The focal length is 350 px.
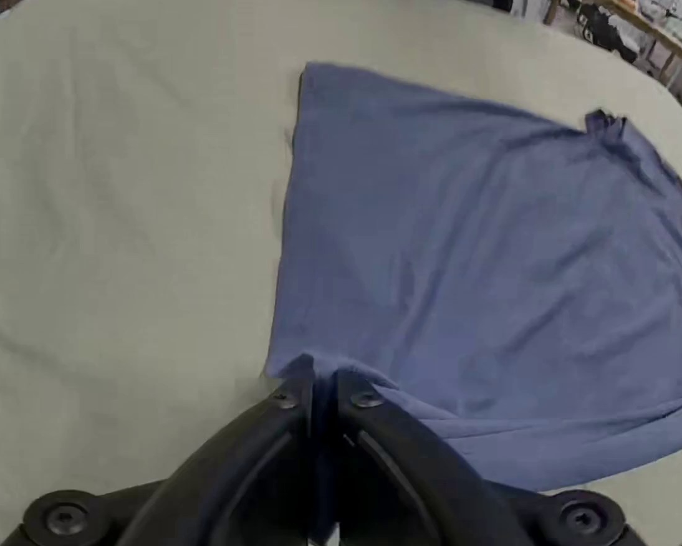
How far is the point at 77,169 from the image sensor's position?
239 millimetres

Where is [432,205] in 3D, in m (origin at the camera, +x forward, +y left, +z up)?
(0.300, -0.081, 0.057)

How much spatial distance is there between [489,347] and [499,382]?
2.7 centimetres

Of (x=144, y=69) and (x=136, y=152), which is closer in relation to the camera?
(x=136, y=152)

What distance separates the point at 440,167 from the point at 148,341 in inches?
11.47

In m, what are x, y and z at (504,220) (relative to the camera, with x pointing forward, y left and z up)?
(0.311, -0.154, 0.045)

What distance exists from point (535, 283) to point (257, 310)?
22.9 cm

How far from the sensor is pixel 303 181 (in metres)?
0.28

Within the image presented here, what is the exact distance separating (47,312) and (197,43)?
0.37 m

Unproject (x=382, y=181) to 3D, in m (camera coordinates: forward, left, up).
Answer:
(0.301, -0.037, 0.079)

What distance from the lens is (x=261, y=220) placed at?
0.839ft

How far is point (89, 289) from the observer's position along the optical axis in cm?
20.2

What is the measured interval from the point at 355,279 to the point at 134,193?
18.3cm

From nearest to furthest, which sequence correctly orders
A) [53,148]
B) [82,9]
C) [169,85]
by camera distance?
1. [53,148]
2. [169,85]
3. [82,9]

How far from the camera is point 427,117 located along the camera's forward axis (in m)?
0.37

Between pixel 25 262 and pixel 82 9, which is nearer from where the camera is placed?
pixel 25 262

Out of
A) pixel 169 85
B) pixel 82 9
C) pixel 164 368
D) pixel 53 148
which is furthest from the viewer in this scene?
pixel 82 9

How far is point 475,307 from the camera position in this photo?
260 mm

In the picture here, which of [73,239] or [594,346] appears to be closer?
[73,239]

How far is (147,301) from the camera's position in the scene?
20.9cm

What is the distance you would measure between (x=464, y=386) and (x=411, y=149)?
0.736ft

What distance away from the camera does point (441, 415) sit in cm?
20.4

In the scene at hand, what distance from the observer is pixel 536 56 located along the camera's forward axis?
1.879 feet
